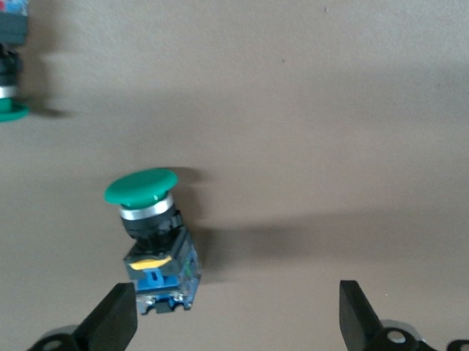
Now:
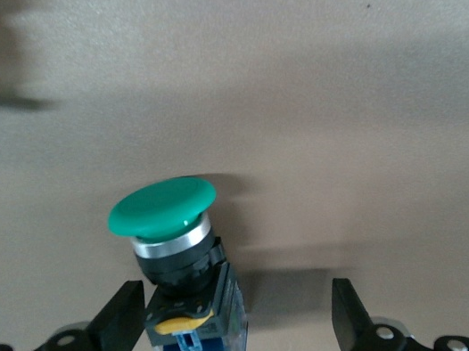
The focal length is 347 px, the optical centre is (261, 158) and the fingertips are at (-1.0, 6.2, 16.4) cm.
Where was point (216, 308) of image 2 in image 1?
[173, 254]
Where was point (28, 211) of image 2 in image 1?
[45, 187]
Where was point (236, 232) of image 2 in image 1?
[193, 209]
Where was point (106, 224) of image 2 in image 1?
[102, 196]
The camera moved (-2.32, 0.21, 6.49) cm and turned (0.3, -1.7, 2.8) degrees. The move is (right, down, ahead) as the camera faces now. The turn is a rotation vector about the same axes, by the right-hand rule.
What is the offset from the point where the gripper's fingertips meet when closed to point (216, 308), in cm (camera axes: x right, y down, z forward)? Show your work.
Match in image 1: (173, 254)
Lens distortion: small
With the camera's turn undone = (173, 254) rotated by (-0.3, 1.7, -2.8) degrees = (189, 259)
Parallax in y = 259 - 308 = -49 px
Pixels from centre = 259 - 158 = 101 px
Depth = (focal length * move down - pixels from centre * move ahead) / parallax = (347 * 0.21 - 101 * 6.49) / (-49) = (72.87 - 655.49) / (-49) = -582.62 / (-49) = 11.9 cm
Right of the camera = (x - centre x) * depth / focal length = (216 - 261) * 11.9 / 347 = -1.5 cm
Down from the camera = (y - centre y) * depth / focal length = (308 - 158) * 11.9 / 347 = 5.1 cm
From the fingertips = (right, down, depth) - fingertips = (-1.5, 5.1, 11.9) - (-1.0, 6.2, 16.4) = (-0.5, -1.1, -4.5) cm
Between the fingers? maybe
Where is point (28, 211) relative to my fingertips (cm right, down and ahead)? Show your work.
Match in image 1: (45, 187)
Lens distortion: small
With the camera's turn undone = (45, 187) rotated by (-0.3, 1.7, -2.8) degrees = (61, 198)
Parallax in x = 61 - 28 = 33 px
Pixels from centre = 61 - 261 = -200 px
Depth = (focal length * move right - pixels from centre * move ahead) / parallax = (347 * (-2.32) - (-200) * 6.49) / 33 = (-805.04 - (-1298)) / 33 = 492.96 / 33 = 14.9 cm
Right of the camera = (x - centre x) * depth / focal length = (28 - 261) * 14.9 / 347 = -10.0 cm
Down from the camera = (y - centre y) * depth / focal length = (211 - 158) * 14.9 / 347 = 2.3 cm
From the fingertips = (right, down, depth) - fingertips = (-10.0, 2.3, 14.9) - (-1.0, 6.2, 16.4) = (-9.0, -3.9, -1.5) cm
Between the fingers? no
